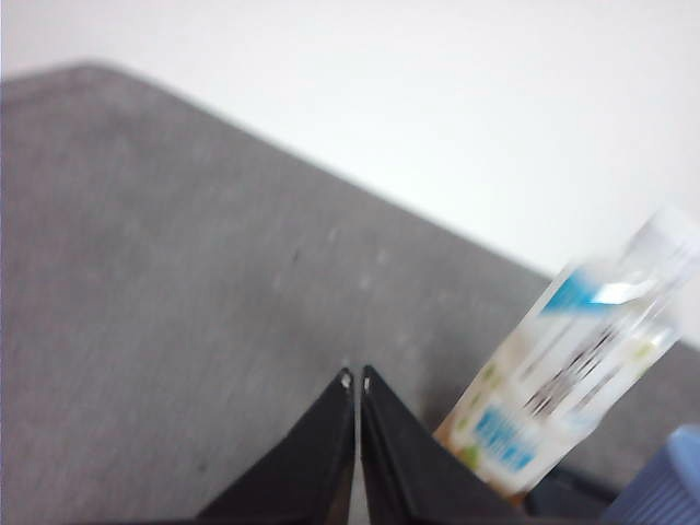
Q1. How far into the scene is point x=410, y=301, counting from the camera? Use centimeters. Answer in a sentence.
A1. The estimated depth of point x=410, y=301 from the camera is 52.0 centimeters.

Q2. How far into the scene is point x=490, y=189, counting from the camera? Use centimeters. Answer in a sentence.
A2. The estimated depth of point x=490, y=189 from the camera is 69.9 centimeters.

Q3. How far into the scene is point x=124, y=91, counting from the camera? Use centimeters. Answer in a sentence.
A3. The estimated depth of point x=124, y=91 from the camera is 64.5 centimeters.

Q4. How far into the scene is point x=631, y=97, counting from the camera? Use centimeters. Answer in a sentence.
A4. The estimated depth of point x=631, y=97 from the camera is 60.8 centimeters.

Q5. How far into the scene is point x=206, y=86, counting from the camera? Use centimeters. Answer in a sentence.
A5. The estimated depth of point x=206, y=86 from the camera is 68.7 centimeters.

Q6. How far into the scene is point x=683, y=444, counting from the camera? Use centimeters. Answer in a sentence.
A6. The estimated depth of point x=683, y=444 from the camera is 30.3 centimeters.

